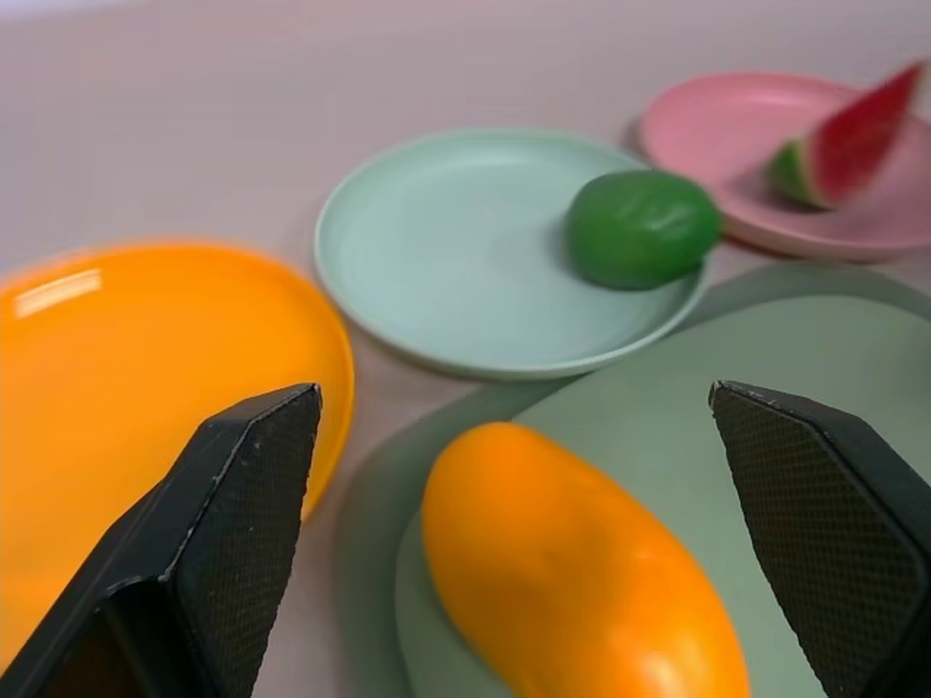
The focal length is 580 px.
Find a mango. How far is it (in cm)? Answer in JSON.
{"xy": [584, 575], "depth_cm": 15.1}
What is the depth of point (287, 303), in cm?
26.8
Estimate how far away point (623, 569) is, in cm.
15.2
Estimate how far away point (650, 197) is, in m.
0.265
